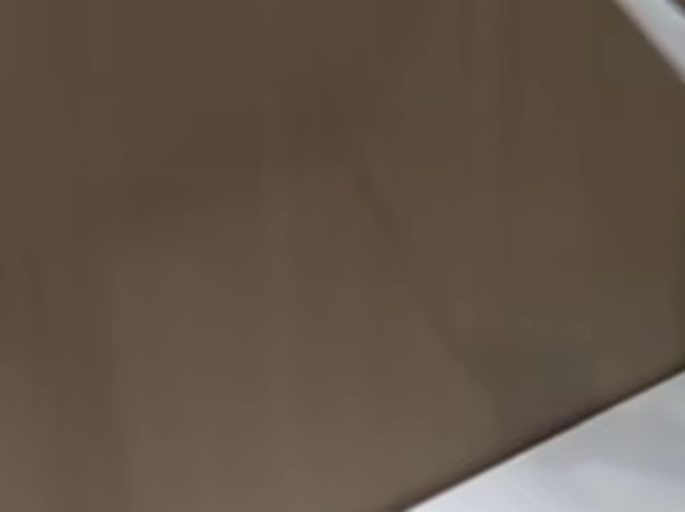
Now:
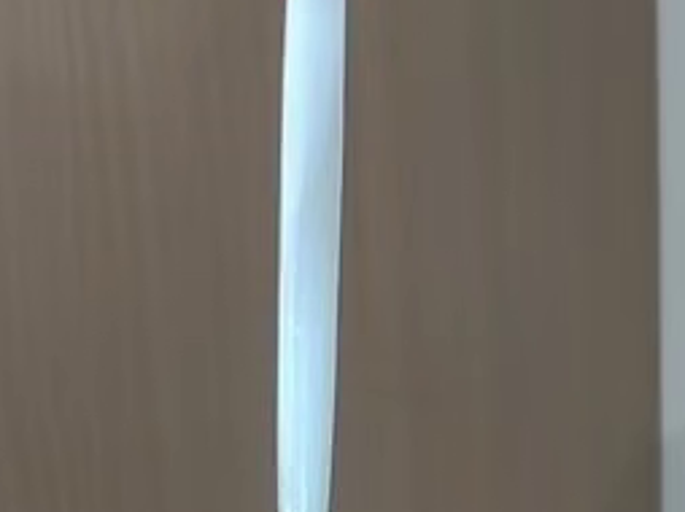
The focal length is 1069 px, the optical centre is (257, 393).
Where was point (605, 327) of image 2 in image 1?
out of view
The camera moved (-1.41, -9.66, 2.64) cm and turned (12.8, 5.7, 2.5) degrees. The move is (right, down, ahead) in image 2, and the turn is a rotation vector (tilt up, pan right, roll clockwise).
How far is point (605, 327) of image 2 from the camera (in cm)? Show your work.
Match in image 1: out of view, so can't triangulate
Estimated depth ≈ 68.4 cm
